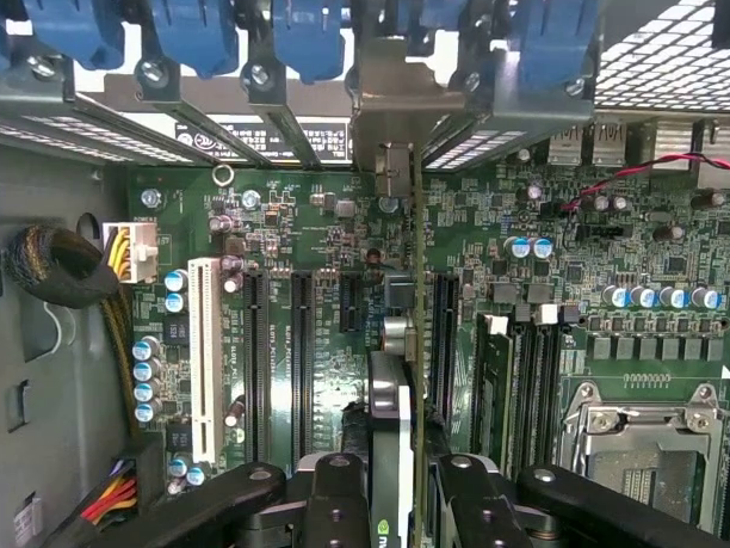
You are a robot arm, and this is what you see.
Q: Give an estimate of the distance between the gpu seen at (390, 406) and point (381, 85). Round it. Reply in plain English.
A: My estimate is 8 centimeters.
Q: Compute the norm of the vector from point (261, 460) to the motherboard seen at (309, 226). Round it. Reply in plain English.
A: Roughly 11 centimeters in a straight line.
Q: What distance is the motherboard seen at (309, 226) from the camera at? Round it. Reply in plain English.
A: Approximately 20 centimeters.
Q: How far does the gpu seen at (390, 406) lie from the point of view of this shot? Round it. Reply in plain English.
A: Approximately 13 centimeters.
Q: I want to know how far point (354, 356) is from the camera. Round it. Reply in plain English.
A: Roughly 21 centimeters from the viewpoint.
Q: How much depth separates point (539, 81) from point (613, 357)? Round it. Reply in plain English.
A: Roughly 12 centimeters.
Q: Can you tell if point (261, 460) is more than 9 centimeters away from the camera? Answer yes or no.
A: yes
